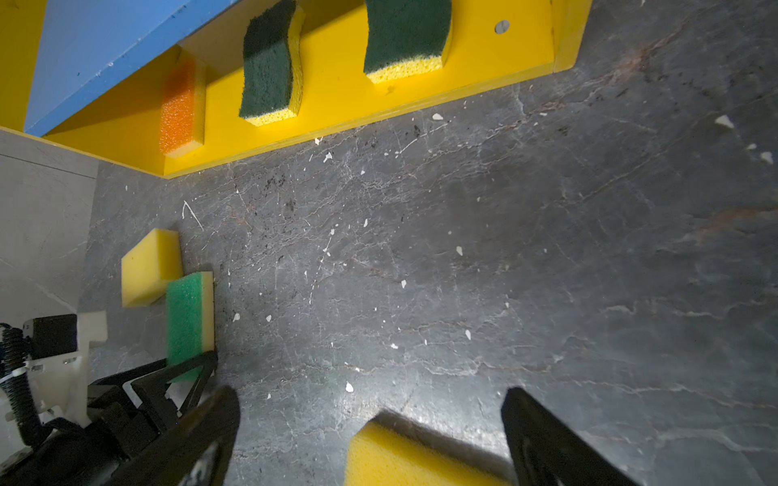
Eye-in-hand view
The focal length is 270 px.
Question: Which lies at a greater distance from the gripper's fingertips, the blue board at pixel [101, 39] or the yellow sponge at pixel [152, 269]?
Answer: the yellow sponge

Question: Considering only the image, should the orange sponge at pixel [182, 127] be slid left or right to align with the gripper?
Answer: right

Question: If we drive the gripper forward 10 centimeters, do the fingertips go past the point where they'd be even with the orange sponge at pixel [182, 127]? Return a boolean.
Answer: false

Question: Which way does the orange sponge at pixel [182, 127] have to go in the picture to reach the yellow sponge at pixel [152, 269]? Up or down?
Answer: down

